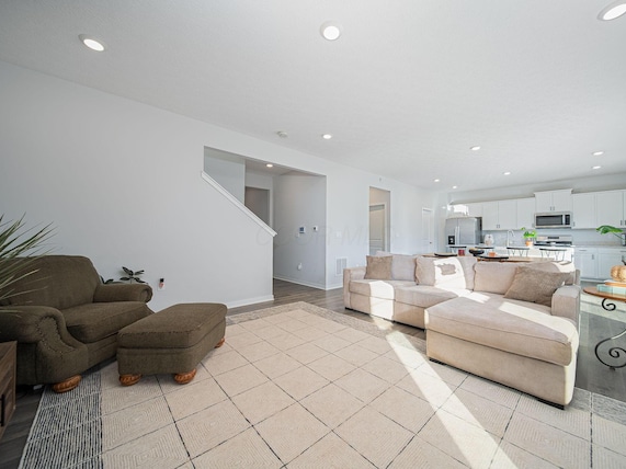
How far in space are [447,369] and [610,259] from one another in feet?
21.9

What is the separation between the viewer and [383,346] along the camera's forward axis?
2416mm

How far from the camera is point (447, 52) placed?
2059 mm

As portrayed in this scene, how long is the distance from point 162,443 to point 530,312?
2687mm

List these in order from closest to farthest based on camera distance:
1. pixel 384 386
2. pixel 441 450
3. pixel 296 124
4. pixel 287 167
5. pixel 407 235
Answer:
pixel 441 450 → pixel 384 386 → pixel 296 124 → pixel 287 167 → pixel 407 235

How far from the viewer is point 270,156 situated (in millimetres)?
4296

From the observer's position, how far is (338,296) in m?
4.53

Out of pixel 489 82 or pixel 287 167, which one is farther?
pixel 287 167

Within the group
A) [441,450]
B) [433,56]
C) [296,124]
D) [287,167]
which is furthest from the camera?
[287,167]

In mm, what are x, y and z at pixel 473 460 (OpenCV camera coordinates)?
(787, 1106, 1168)

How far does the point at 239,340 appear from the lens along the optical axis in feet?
8.63

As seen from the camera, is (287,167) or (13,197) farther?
(287,167)

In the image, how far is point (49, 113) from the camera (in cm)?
271

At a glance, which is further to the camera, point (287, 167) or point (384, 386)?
point (287, 167)

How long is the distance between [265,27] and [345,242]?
4.19 meters

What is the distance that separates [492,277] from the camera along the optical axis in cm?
283

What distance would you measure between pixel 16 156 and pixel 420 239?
8443mm

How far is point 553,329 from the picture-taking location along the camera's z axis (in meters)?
1.59

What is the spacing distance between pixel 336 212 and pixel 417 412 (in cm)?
413

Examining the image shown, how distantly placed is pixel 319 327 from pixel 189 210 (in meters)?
2.35

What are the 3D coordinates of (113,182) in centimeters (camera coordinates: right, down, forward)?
(-231, -61, 300)

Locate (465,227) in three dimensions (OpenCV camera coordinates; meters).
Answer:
(4.97, -0.23, 7.76)

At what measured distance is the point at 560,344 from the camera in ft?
4.84
